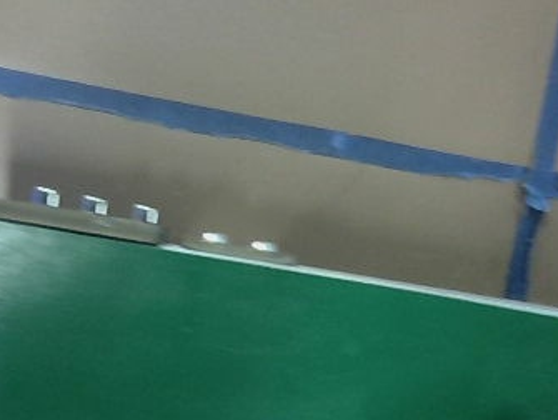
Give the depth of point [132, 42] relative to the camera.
11.4 in.

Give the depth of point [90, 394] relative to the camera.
8.5 in.

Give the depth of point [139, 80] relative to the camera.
11.4 in.

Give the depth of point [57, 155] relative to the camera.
11.3 in.

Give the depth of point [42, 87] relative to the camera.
11.3 in.

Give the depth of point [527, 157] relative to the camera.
11.9 in.

